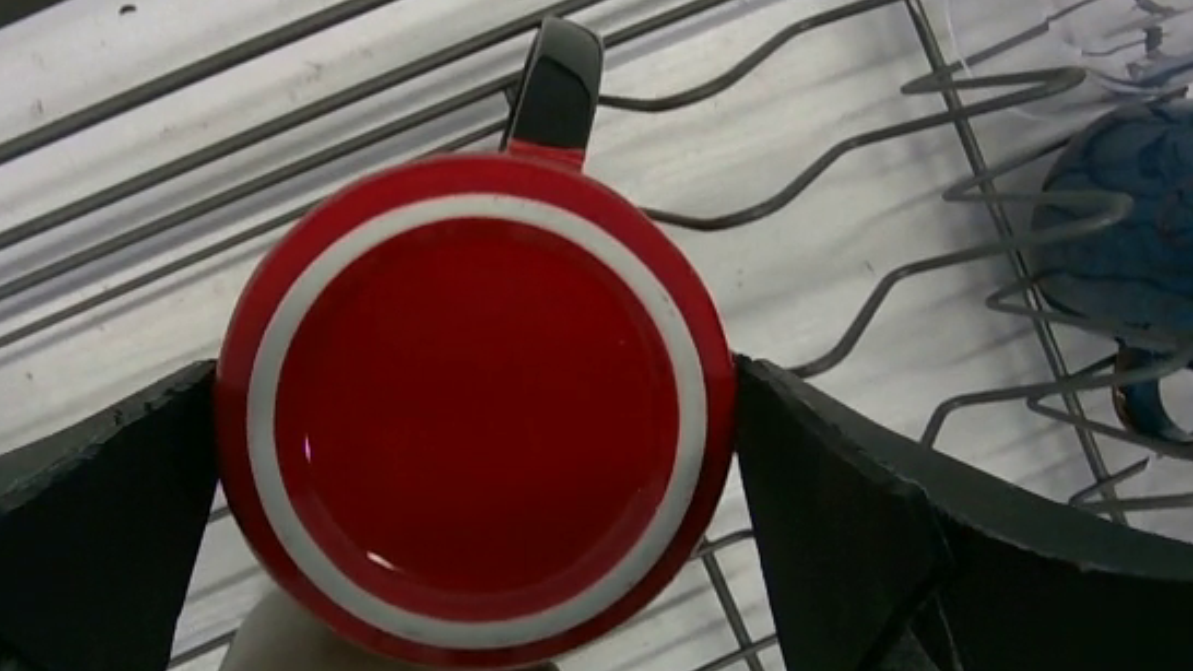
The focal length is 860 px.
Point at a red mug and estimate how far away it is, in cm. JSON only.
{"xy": [475, 377], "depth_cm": 13.5}
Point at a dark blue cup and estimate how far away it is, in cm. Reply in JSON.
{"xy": [1130, 276], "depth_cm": 19.7}
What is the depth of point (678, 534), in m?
0.136
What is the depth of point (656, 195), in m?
0.241
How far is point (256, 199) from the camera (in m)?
0.233
